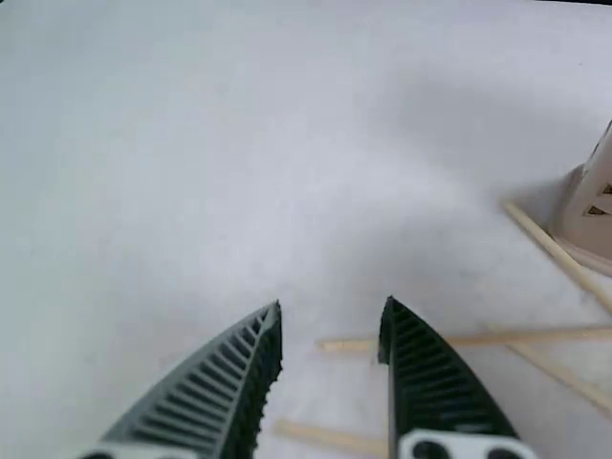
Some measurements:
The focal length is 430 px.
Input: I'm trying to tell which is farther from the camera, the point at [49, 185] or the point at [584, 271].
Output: The point at [49, 185]
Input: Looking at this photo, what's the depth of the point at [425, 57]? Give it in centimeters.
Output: Approximately 32.2 centimetres
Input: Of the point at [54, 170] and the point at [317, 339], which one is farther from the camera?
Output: The point at [54, 170]
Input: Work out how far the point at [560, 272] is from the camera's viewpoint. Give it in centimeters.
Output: Approximately 21.3 centimetres
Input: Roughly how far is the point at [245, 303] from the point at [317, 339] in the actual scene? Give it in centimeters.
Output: Approximately 4.2 centimetres
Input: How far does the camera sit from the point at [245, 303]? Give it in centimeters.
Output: Approximately 22.0 centimetres
